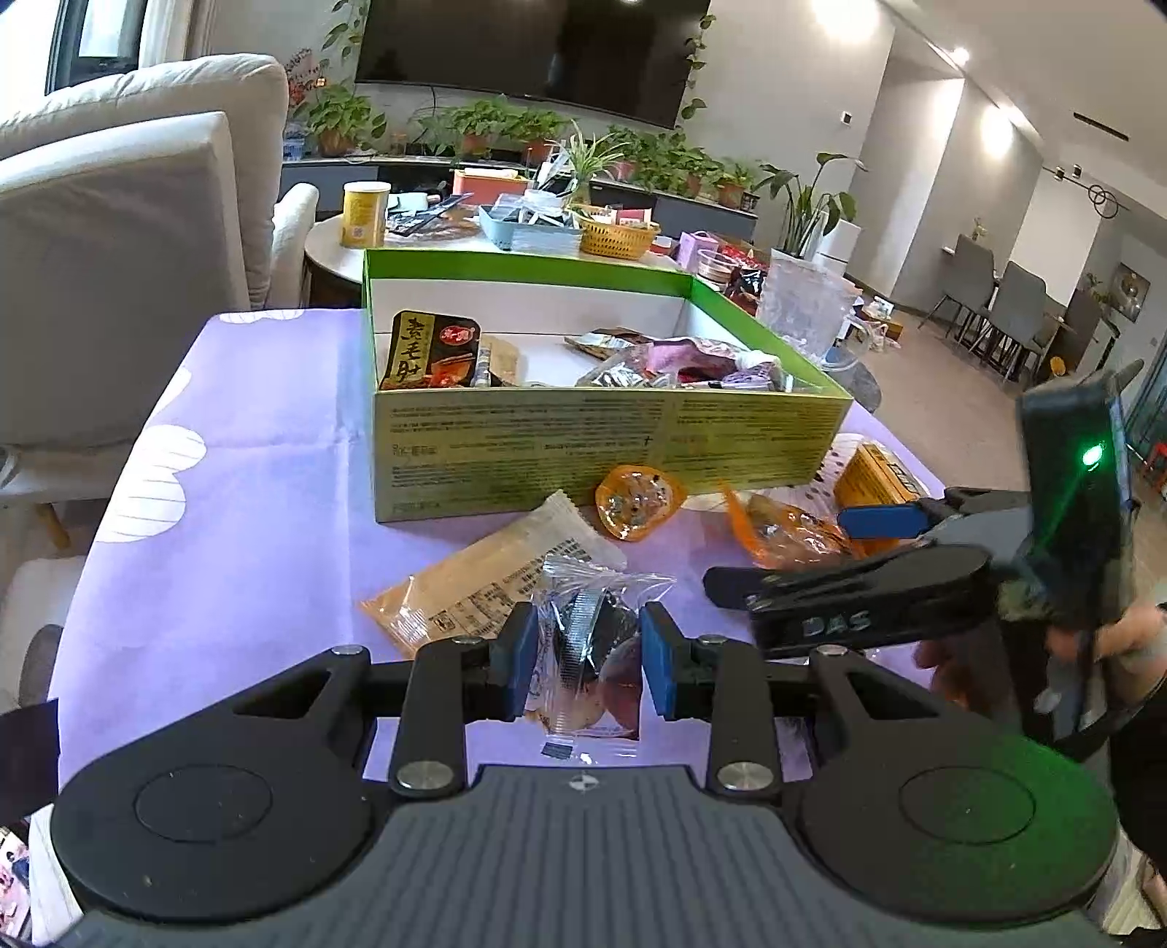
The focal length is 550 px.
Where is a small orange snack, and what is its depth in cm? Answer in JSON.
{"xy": [638, 498], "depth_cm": 26.8}
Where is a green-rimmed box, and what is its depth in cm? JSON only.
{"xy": [451, 452], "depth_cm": 22.7}
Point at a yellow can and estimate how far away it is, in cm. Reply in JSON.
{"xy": [366, 199], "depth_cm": 78.7}
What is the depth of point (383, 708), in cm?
8.9
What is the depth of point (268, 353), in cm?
32.8
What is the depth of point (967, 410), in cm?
245.5
